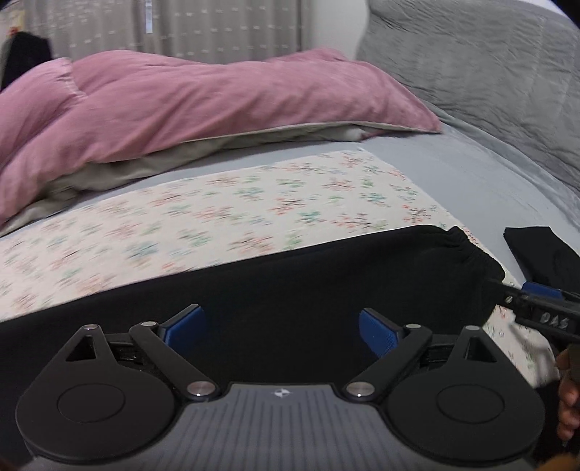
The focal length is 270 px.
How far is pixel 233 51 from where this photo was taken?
1.711 metres

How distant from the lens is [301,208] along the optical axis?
1.364 ft

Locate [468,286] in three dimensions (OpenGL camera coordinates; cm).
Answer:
(22.5, -4.6, -27.0)

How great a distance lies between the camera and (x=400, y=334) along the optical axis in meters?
0.100

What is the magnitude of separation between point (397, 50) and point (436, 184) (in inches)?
38.88

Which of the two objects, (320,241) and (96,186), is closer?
(320,241)

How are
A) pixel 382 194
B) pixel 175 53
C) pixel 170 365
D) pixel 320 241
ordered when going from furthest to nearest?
pixel 175 53 > pixel 382 194 > pixel 320 241 > pixel 170 365

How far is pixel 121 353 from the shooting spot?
82 millimetres

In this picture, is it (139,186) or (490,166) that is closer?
(139,186)

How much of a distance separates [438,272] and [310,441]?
1.003ft

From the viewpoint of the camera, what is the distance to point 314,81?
1.895ft

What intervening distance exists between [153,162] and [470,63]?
1110 mm

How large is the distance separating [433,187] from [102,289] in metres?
0.588

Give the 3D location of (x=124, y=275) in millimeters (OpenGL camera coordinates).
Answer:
(-203, -35, -306)

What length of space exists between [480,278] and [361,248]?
0.549 feet

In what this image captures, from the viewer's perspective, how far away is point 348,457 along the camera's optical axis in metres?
0.039

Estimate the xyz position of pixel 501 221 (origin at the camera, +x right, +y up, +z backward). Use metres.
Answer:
(0.430, 0.053, -0.401)

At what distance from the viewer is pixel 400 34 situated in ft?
3.012

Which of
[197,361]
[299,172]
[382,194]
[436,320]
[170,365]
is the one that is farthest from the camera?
[299,172]

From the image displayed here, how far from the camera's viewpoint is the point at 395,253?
1.040ft

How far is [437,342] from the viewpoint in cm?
8.4

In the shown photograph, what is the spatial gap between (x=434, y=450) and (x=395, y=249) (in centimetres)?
30.9

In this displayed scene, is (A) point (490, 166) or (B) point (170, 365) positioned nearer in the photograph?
(B) point (170, 365)
